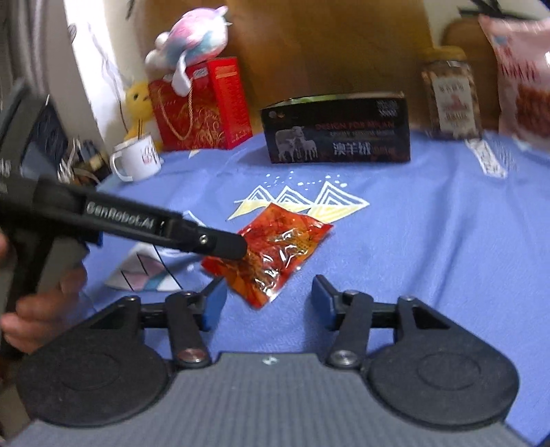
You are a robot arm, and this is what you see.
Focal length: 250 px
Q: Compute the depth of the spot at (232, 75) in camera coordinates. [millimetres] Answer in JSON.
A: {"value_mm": 483}
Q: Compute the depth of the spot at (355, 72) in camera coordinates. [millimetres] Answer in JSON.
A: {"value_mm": 421}
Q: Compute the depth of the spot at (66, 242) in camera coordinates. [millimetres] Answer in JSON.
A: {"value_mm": 112}
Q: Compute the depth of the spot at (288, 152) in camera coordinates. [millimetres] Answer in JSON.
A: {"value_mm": 355}
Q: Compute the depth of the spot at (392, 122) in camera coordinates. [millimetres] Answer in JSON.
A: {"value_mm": 265}
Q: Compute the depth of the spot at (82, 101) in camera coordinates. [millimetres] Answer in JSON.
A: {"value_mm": 607}
